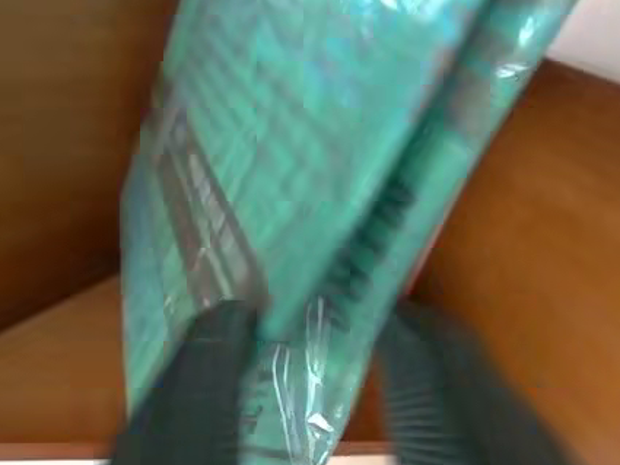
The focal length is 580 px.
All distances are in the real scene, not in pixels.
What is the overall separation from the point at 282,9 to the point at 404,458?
0.309ft

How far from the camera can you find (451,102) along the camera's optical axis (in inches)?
3.29

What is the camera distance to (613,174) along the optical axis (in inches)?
9.67

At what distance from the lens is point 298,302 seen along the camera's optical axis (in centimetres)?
9.5

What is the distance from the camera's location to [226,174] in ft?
0.448

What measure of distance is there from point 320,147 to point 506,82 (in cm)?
3.1

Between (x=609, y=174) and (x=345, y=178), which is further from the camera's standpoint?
(x=609, y=174)

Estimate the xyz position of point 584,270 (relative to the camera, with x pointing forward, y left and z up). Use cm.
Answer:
(25.2, -11.5, -1.6)

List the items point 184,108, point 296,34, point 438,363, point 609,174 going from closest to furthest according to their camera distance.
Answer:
point 438,363 → point 296,34 → point 184,108 → point 609,174

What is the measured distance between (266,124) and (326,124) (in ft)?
0.090

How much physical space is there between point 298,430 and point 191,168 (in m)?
0.084

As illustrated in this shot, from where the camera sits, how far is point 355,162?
0.288ft

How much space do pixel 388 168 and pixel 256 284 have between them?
0.037 m

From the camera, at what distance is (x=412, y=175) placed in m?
0.087

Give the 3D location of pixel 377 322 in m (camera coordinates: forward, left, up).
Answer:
(0.093, -0.011, -0.015)

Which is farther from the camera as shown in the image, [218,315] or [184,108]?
[184,108]

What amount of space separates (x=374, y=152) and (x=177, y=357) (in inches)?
1.58

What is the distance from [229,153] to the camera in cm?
13.7

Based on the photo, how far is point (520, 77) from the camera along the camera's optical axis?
3.14 inches

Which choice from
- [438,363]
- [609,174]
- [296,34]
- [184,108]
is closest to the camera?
[438,363]

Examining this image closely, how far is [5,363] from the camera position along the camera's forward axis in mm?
212

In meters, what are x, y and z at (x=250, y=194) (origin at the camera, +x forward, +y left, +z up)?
(0.122, 0.013, 0.008)

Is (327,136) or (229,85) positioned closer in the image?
(327,136)
